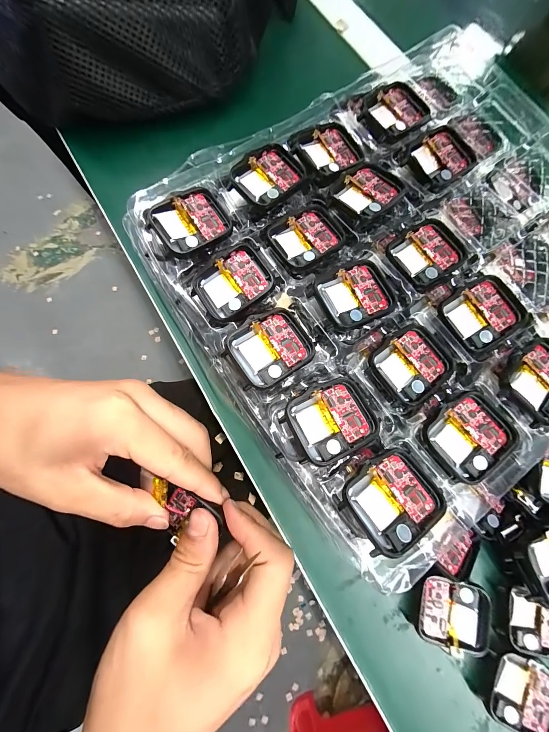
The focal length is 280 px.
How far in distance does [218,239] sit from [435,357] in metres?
0.15

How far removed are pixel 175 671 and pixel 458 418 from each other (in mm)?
182

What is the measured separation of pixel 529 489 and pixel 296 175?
9.50 inches

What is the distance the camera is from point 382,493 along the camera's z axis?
141 mm

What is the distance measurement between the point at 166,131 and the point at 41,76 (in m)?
0.09

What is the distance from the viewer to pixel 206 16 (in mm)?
212

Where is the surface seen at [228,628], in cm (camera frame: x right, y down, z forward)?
(-2.1, 12.1, 13.0)

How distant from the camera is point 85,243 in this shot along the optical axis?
992mm

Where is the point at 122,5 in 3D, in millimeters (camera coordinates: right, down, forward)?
(-106, -251, 196)

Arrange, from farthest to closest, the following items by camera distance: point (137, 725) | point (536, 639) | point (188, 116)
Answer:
point (188, 116) > point (536, 639) > point (137, 725)

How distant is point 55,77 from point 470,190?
317 millimetres

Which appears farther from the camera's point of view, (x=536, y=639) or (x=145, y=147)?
(x=145, y=147)

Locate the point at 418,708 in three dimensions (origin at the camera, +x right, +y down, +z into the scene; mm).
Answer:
(86, 205, 169)

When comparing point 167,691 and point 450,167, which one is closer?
point 167,691

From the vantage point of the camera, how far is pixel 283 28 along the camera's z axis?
0.28 metres

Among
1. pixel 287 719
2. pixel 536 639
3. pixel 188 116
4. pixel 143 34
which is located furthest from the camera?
pixel 287 719

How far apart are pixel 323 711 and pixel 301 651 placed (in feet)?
0.44

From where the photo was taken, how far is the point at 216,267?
0.564 ft

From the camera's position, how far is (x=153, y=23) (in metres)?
0.20

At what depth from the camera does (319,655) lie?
0.78 meters

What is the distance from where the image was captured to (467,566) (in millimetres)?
176

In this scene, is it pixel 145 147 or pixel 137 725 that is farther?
pixel 145 147

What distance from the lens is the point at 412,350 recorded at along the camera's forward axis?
0.535 feet
